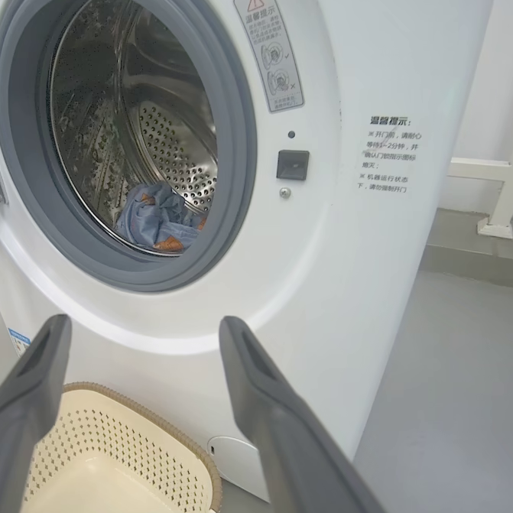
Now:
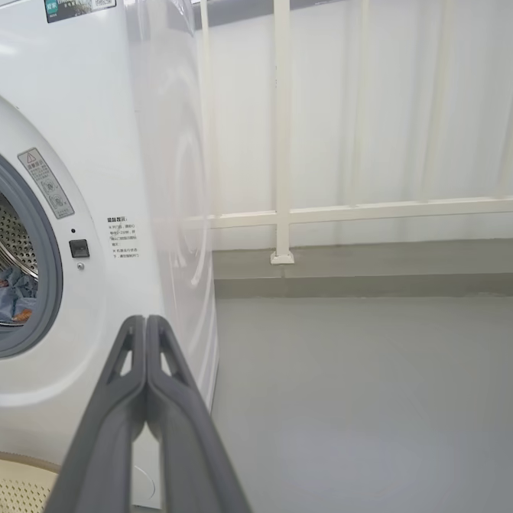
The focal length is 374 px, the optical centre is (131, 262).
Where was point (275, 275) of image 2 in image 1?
[483, 250]
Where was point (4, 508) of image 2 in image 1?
[108, 445]
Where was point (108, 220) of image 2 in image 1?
[373, 121]
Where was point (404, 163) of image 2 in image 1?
out of view
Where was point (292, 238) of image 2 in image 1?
out of view
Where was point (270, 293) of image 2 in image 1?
[468, 274]
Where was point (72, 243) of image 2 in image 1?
[282, 155]
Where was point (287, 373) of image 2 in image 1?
[482, 386]
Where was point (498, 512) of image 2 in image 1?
out of view
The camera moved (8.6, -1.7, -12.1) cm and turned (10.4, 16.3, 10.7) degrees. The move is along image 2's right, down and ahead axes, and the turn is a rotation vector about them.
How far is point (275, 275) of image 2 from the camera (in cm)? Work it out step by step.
Match in image 1: (483, 250)
Lens distortion: too large to triangulate
Estimated depth: about 104.5 cm
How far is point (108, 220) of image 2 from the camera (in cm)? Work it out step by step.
Match in image 1: (373, 121)
Lens distortion: small
Corrected for the turn = (373, 121) rotated by (-10.4, -16.3, -10.7) degrees = (216, 180)
Parallax in x = 216 - 108 = 108 px
Pixels from centre = 216 - 131 = 85 px
Depth = (focal length * move right - pixels from centre * move ahead) / parallax = (374 * 8.6 - 85 * (-12.1)) / 108 = (3216.4 - (-1028.5)) / 108 = 4244.9 / 108 = 39.3 cm
